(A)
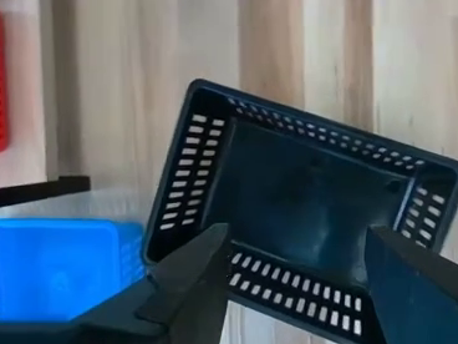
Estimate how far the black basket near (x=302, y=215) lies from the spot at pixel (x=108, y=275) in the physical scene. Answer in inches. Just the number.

6.1

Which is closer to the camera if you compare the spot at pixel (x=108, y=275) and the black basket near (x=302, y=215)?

black basket near (x=302, y=215)

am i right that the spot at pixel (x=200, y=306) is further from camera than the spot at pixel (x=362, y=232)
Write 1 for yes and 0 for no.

0

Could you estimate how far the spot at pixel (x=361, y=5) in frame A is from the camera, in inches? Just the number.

10.0

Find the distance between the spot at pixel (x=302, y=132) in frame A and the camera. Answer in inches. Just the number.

9.9

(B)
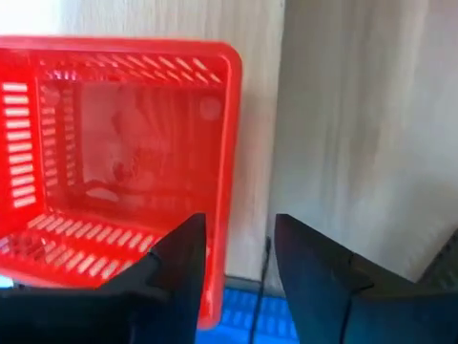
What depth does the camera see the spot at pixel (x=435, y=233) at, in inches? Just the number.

7.9

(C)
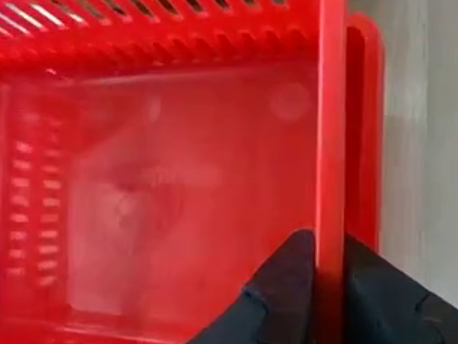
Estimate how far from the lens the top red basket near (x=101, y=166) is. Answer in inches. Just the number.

7.4

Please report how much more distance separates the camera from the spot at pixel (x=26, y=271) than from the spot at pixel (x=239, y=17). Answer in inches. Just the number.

2.2

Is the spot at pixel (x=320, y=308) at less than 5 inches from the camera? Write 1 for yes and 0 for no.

1

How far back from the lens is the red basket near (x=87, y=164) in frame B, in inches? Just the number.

7.9

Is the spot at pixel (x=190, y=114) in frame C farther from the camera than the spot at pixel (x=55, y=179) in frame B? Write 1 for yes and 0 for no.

0

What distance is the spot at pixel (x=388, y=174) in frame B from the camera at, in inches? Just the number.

7.9

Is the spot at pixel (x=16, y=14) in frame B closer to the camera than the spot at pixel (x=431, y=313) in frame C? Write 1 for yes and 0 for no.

0

